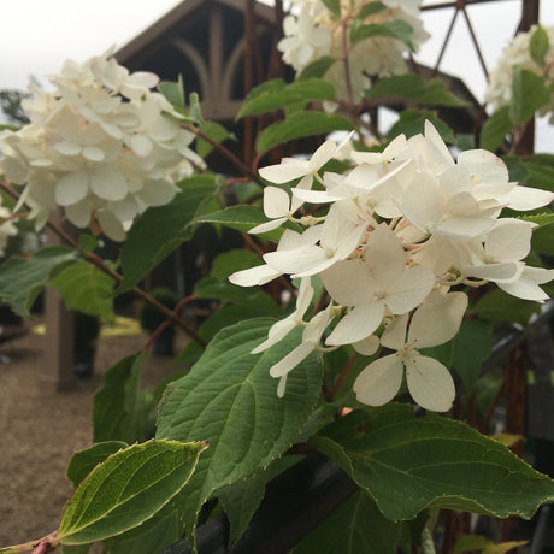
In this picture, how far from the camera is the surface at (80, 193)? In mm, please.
approx. 491 millimeters

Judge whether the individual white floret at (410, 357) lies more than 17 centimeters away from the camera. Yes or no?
yes

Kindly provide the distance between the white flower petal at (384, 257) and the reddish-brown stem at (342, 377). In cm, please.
approx. 11.5 centimeters

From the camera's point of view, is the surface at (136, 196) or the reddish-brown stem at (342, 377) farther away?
the surface at (136, 196)

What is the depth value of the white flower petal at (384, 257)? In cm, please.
approx. 26.8 centimeters

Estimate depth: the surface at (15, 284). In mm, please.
approx. 557 millimeters

